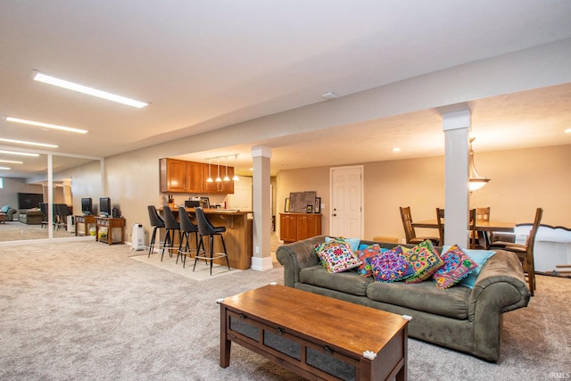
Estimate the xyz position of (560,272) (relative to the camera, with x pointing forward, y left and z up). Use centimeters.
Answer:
(437, -428, -128)

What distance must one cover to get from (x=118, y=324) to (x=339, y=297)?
2.18 metres

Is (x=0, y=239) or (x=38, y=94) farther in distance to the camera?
(x=0, y=239)

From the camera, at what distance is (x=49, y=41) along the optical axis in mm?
2330

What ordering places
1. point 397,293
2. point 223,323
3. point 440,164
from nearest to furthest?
point 223,323
point 397,293
point 440,164

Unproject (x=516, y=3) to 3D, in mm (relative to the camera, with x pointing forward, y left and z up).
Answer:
(1882, -1546, 1256)

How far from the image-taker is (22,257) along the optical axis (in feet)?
18.6

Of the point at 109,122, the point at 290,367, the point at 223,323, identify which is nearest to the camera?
the point at 290,367

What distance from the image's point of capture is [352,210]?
7254mm

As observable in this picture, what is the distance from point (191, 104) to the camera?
383cm

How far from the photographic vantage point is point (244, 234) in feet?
15.9

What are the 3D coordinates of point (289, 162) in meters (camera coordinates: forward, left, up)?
(7.04, -0.10, 0.69)

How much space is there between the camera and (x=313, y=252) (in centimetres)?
349

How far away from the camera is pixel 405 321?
174 cm

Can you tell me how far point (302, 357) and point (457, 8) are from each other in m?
2.50

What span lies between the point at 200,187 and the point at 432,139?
509 cm

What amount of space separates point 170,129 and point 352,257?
3956mm

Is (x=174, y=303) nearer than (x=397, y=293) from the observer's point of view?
No

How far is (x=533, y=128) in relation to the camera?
3639 mm

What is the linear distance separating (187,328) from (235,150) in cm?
335

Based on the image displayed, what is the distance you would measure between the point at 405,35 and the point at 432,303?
2193 mm

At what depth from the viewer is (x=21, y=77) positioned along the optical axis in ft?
9.76

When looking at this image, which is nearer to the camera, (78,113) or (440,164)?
(78,113)
